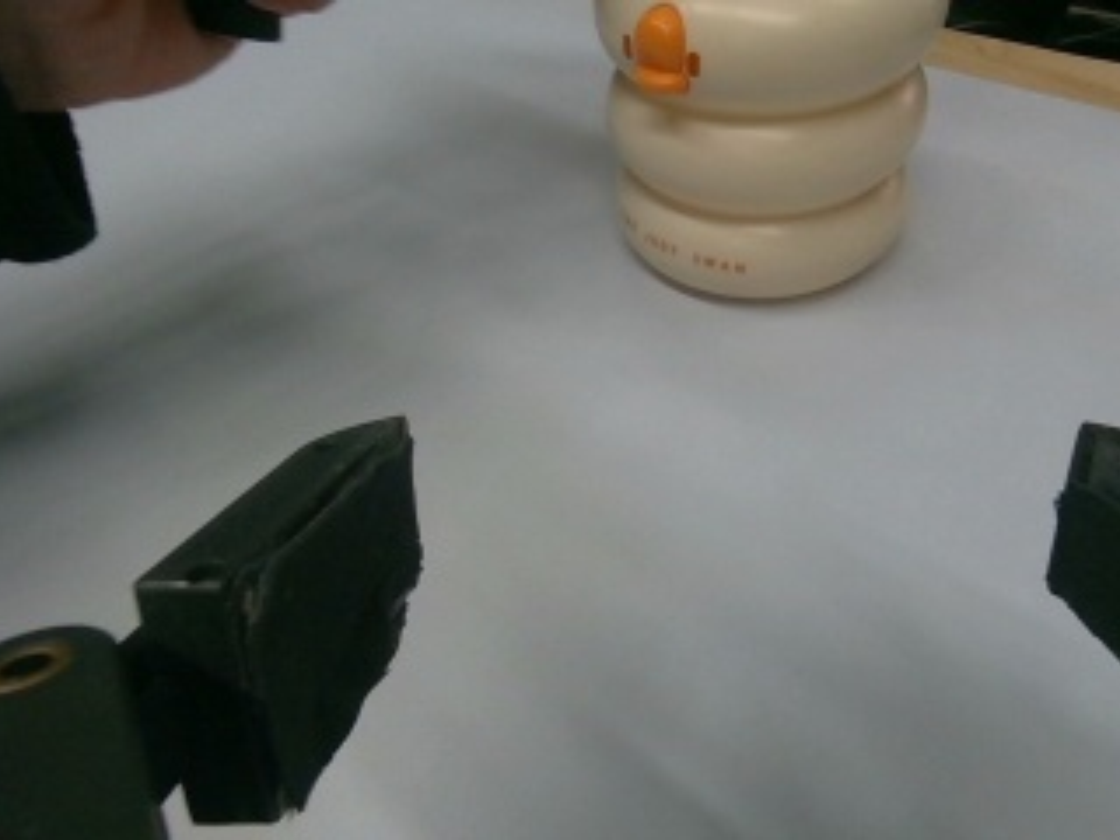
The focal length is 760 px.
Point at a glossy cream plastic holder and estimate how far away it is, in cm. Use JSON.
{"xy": [768, 89], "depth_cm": 20.0}
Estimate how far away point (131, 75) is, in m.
0.184
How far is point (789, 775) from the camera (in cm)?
15.7
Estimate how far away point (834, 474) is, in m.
0.208
